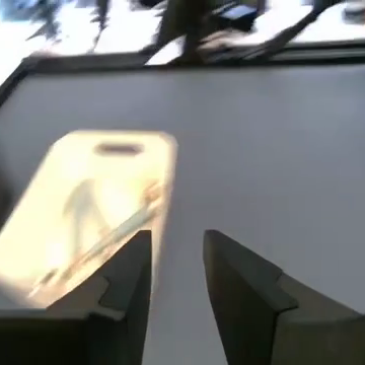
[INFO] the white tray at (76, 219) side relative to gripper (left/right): left
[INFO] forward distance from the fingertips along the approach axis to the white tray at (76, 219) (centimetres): 25
